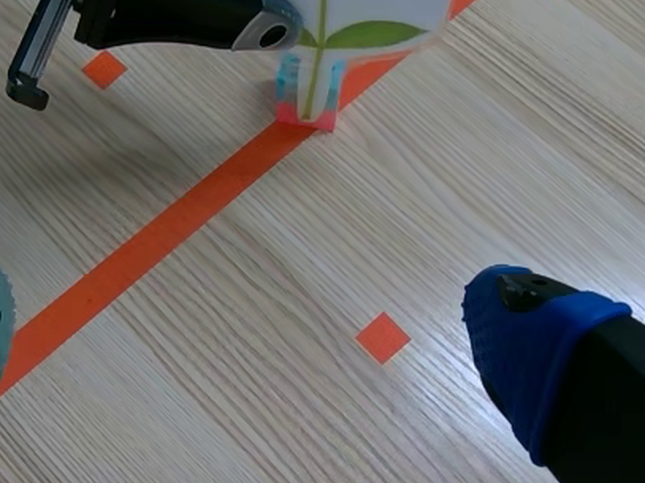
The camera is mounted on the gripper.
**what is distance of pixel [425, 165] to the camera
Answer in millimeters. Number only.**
346

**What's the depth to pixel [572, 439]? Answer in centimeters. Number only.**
9.0

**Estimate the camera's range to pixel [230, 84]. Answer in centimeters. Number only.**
35.8

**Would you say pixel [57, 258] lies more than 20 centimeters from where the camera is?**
yes

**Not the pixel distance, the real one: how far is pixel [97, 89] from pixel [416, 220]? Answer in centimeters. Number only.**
19.3

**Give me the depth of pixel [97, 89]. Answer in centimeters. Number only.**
35.0

